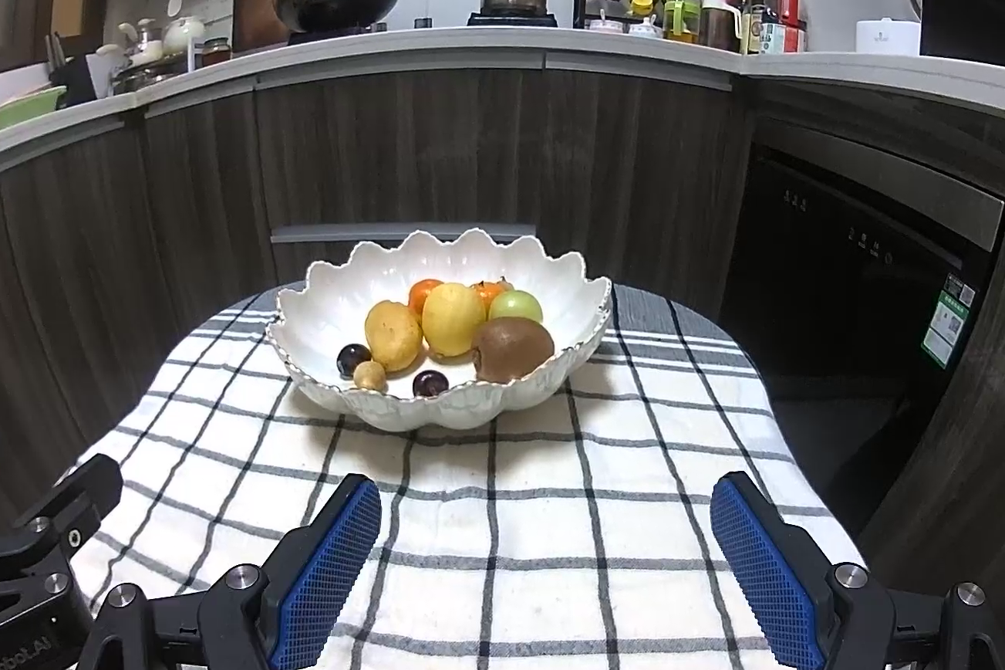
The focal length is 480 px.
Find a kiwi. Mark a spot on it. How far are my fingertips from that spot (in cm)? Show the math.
Where the fingertips would meet: pixel (549, 477), depth ≈ 12.9 cm
Kiwi: pixel (509, 346), depth ≈ 34.6 cm
Forward = object depth - fingertip depth = 34.6 - 12.9 = 21.7 cm
Right of the fingertips ≈ -2.7 cm
Down from the fingertips ≈ -3.7 cm
Distance = √(forward² + right² + down²) = √(21.7² + (-2.7)² + (-3.7)²) = 22.2 cm
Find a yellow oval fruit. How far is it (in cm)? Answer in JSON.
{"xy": [393, 332], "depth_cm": 37.4}
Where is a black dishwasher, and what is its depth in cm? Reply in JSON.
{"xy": [861, 265], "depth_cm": 48.4}
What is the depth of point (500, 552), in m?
0.248
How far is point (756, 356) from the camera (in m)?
0.801
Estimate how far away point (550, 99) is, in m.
0.778
